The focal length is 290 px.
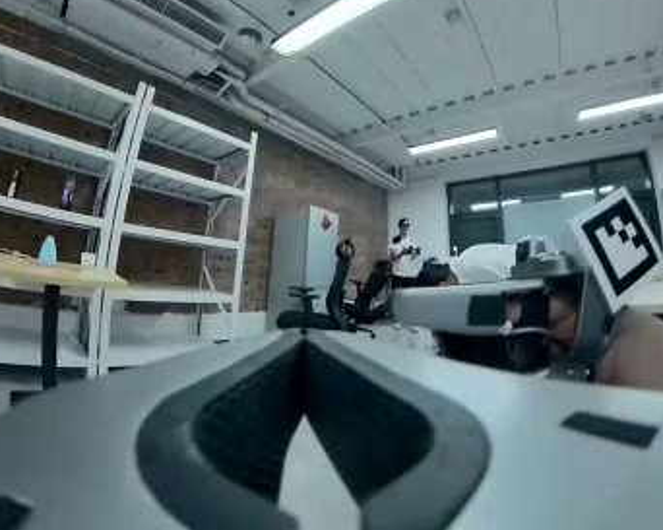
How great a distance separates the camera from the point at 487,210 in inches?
188.31

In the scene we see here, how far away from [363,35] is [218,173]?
6.465 feet

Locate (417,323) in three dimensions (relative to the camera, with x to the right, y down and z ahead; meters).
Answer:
(0.050, 0.035, 0.172)

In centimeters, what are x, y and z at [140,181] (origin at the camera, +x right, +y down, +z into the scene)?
(-157.0, -61.8, 203.8)

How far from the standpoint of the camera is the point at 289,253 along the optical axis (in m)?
3.120

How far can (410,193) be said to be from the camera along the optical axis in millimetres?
5490

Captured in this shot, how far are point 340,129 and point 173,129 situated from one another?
2.662m

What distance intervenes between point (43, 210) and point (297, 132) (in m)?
2.851

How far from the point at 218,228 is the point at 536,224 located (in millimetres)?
4732

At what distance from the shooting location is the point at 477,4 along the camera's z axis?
161.5 cm

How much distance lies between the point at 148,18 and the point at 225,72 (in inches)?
35.42

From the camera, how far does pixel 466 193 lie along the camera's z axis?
498.9 cm

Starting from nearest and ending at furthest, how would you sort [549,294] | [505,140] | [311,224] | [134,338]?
[549,294], [134,338], [311,224], [505,140]

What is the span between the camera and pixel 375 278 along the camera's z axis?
351.4 centimetres

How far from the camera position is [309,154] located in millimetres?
3860

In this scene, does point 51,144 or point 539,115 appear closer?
point 51,144

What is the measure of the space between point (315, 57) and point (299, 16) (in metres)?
0.562

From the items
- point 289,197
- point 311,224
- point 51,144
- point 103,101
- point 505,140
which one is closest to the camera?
point 51,144

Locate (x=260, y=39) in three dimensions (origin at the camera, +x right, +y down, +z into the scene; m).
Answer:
(-0.514, -1.630, 1.678)

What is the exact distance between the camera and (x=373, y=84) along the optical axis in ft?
9.271

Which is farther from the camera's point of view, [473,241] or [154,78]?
[473,241]

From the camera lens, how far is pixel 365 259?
5019mm

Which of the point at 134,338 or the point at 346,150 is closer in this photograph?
the point at 134,338
